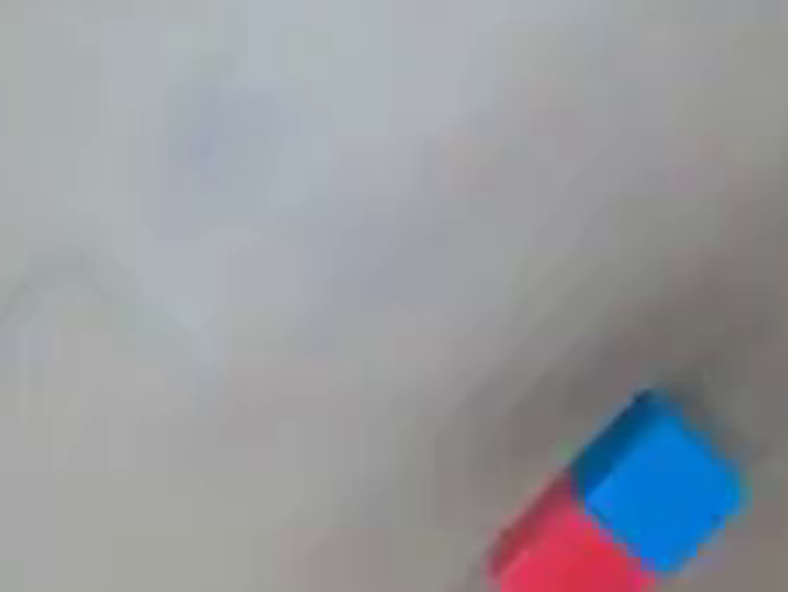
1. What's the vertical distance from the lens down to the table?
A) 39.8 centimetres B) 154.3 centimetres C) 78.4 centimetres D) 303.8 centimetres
A)
